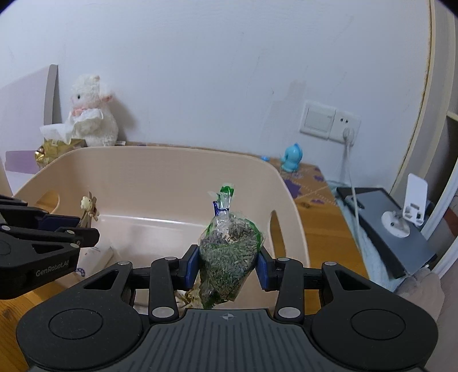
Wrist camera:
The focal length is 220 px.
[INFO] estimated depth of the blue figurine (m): 0.491
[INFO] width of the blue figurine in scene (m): 0.042
